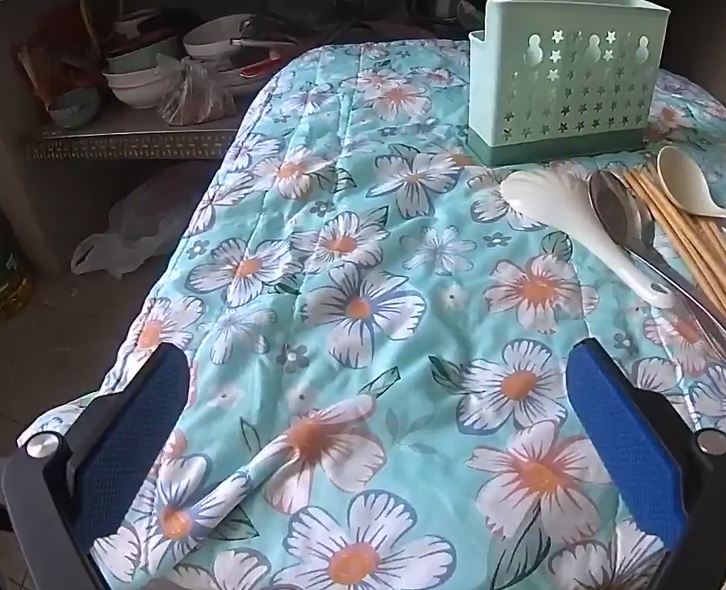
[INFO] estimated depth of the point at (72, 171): 978 mm.
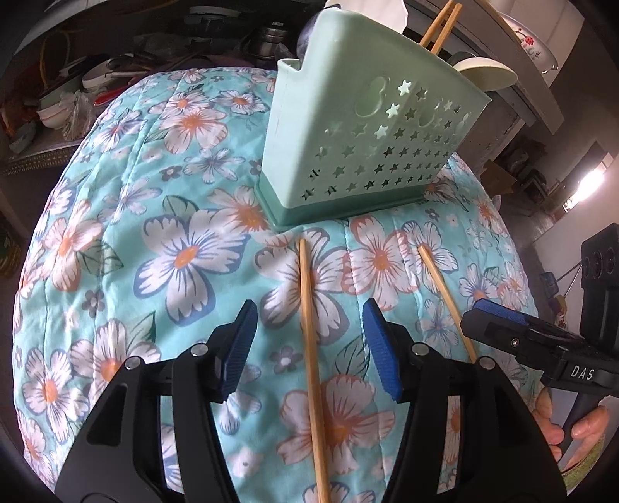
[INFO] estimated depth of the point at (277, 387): 114 mm.
